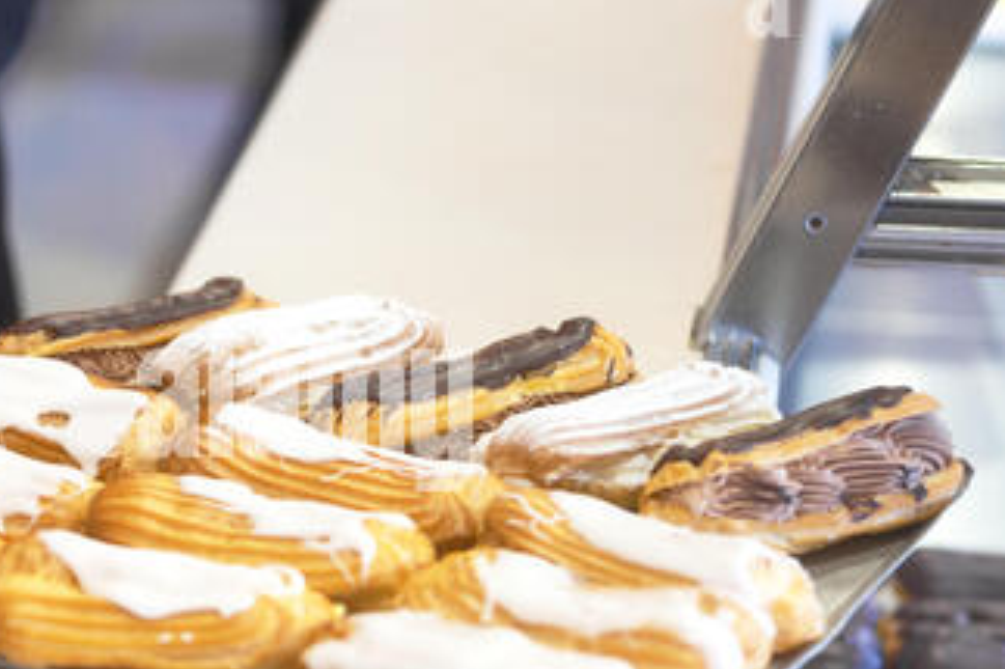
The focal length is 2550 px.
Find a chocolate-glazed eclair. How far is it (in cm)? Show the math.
Position in the image: (816, 474)
Edges: (642, 502), (950, 452)
Size in pixels = √((950 − 642)² + (502 − 452)²) = 312 px
Physical size ≈ 11.1 cm
Depth = focal length × physical size / size in pixels = 2550 × 11.1 / 312 = 90.7 cm
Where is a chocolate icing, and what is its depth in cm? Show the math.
Position in the image: (465, 368)
Edges: (315, 406), (589, 337)
Size in pixels = √((589 − 315)² + (406 − 337)²) = 283 px
Physical size ≈ 10.9 cm
Depth = focal length × physical size / size in pixels = 2550 × 10.9 / 283 = 98.2 cm
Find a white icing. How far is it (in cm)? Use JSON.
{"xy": [465, 661], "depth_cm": 81.1}
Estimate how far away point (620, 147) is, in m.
1.282
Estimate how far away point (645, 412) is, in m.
0.947
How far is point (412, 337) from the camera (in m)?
1.027
